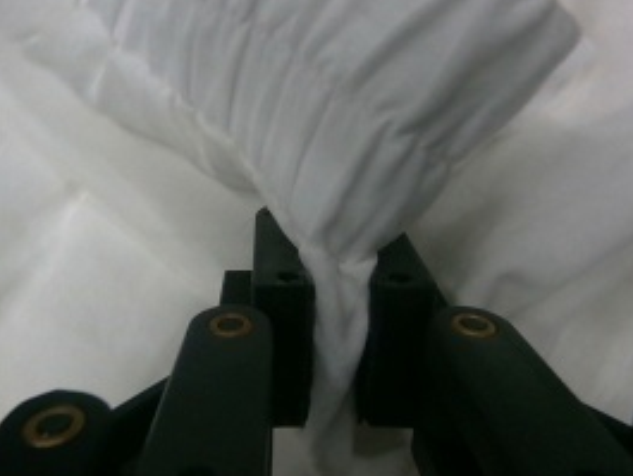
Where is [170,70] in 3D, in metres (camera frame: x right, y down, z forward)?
(-0.033, -0.037, 0.112)

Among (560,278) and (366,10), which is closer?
(366,10)

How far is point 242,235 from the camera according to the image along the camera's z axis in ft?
0.403

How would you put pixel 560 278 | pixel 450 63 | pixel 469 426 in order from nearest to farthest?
pixel 469 426, pixel 450 63, pixel 560 278

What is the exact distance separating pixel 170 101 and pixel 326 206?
0.050 meters

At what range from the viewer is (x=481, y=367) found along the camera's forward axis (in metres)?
0.065

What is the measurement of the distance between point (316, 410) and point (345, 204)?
0.112 ft

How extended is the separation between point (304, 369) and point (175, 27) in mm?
75

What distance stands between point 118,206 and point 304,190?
2.50 inches

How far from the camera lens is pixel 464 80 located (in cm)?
8.3

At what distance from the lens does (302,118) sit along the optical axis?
9.1cm

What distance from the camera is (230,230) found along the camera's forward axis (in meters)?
0.124

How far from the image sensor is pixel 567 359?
110mm

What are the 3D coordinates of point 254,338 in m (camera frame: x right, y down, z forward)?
(-0.008, 0.013, 0.068)

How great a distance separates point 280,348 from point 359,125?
3.8 centimetres

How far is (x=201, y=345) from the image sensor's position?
2.59 inches

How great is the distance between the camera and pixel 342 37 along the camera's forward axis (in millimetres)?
85

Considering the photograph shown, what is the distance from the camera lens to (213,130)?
0.107 meters

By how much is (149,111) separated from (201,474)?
0.314 ft

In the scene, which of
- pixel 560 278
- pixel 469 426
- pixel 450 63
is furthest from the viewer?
pixel 560 278

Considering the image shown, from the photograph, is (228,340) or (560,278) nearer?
(228,340)

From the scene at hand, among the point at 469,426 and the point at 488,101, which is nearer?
the point at 469,426

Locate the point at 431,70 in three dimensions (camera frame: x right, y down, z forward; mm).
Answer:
(18, -26, 82)
